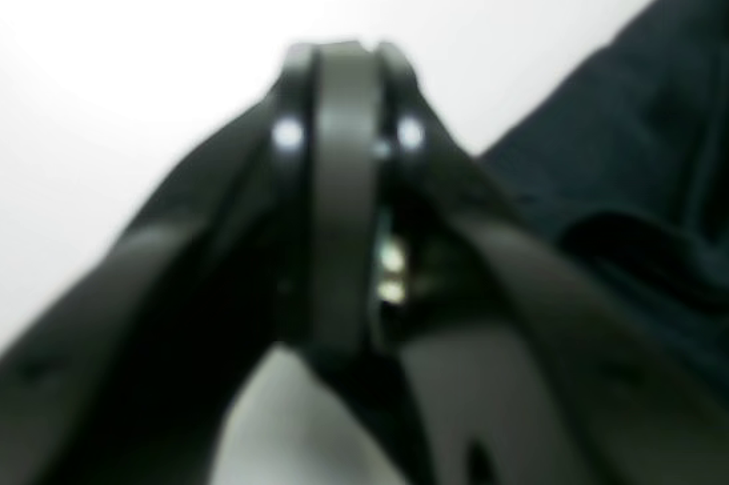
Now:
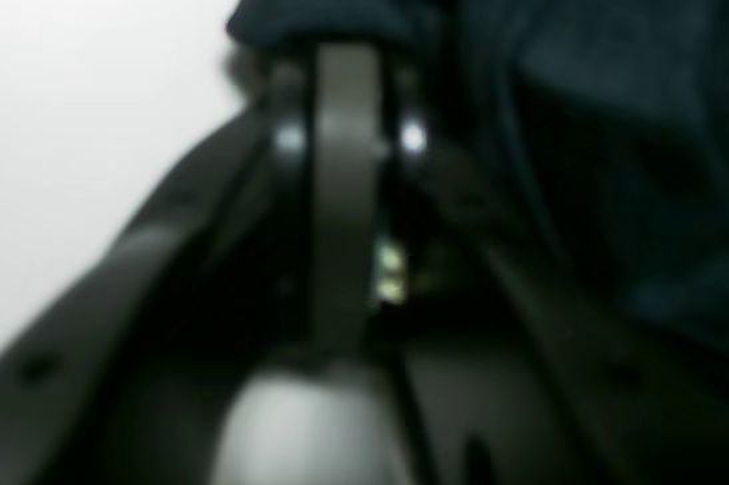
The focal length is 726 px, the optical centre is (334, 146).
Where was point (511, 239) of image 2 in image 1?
on the gripper
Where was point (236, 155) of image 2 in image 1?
on the gripper
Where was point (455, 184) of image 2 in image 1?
on the gripper
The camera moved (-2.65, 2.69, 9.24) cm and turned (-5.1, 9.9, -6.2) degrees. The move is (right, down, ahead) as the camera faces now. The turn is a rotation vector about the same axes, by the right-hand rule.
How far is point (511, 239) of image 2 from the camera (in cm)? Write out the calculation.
Same point in image 1: it moves with the camera, so can't triangulate
Estimated depth ~ 8.1 cm
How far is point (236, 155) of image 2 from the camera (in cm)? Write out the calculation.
Same point in image 1: it moves with the camera, so can't triangulate
Estimated depth ~ 9.5 cm
